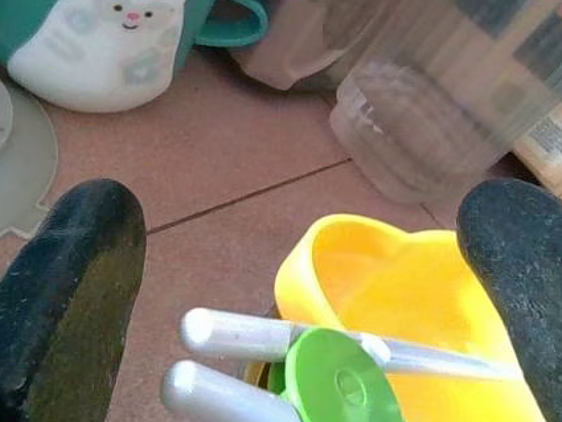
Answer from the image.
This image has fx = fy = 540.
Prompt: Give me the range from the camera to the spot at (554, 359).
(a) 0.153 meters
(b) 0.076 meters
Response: b

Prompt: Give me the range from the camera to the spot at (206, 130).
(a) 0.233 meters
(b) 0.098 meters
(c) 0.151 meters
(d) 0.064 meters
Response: a

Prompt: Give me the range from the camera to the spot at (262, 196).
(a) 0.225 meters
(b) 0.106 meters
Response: a

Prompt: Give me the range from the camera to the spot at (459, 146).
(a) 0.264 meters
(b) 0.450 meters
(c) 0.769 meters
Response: a

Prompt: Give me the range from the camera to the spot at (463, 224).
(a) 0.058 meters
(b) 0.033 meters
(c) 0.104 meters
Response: c

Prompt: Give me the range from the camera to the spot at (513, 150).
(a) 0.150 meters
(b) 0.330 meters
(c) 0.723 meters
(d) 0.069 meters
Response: b

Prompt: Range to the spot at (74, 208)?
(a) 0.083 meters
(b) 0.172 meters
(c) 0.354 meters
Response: a

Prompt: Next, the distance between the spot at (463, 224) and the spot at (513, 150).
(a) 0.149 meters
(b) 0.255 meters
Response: b

